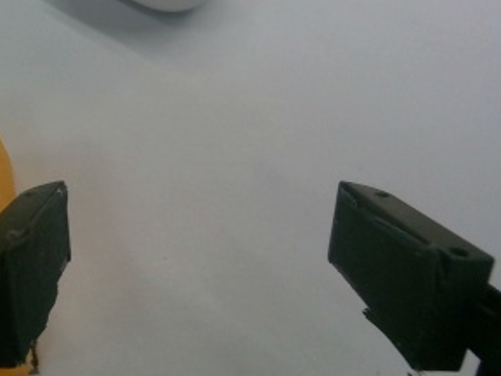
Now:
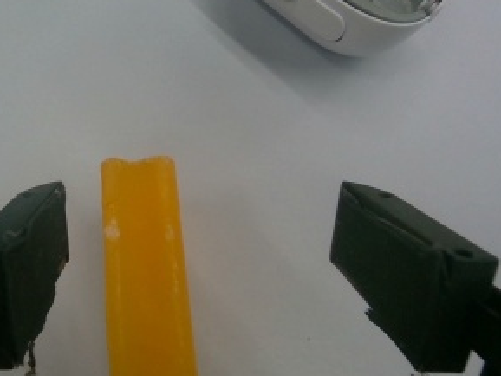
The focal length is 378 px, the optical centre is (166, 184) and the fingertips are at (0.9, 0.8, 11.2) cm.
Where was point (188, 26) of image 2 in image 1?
[26, 11]
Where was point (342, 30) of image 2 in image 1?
out of view
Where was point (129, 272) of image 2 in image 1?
out of view
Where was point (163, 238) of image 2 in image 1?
out of view
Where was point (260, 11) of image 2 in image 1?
out of view
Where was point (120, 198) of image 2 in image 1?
out of view
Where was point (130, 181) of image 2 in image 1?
out of view
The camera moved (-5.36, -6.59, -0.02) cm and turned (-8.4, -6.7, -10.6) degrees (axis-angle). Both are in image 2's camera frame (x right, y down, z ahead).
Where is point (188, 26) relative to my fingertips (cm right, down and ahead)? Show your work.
Match in image 1: (26, 11)
Lens distortion: small
Without the rotation = (26, 11) rotated by (8.4, 6.7, 10.6) degrees = (105, -75)
Shift in y = -75 − 26 = -101 px
Pixels from centre = -75 − 184 = -259 px
Depth = (focal length × move down − pixels from centre × move ahead) / shift = (378 × (-6.59) − (-259) × (-0.02)) / (-101) = (-2491.02 − 5.18) / (-101) = -2496.2 / (-101) = 24.7 cm
Right of the camera = (x − centre x) × depth / focal length = (188 − 166) × 24.7 / 378 = 1.4 cm
Down from the camera = (y − centre y) × depth / focal length = (26 − 184) × 24.7 / 378 = -10.3 cm
Offset = (right, down, depth) − fingertips = (1.4, -10.3, 24.7) − (0.9, 0.8, 11.2) = (0.5, -11.1, 13.5) cm
Between the fingers? no
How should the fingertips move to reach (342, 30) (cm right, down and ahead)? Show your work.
Match in image 1: out of view, so can't triangulate
Depth ≈ 19.9 cm
Right of the camera ≈ 9.4 cm
Down from the camera ≈ -8.2 cm
Offset = (right, down, depth) − fingertips = (9.4, -8.2, 19.9) − (0.9, 0.8, 11.2) = (8.5, -9.0, 8.7) cm
Between the fingers? no
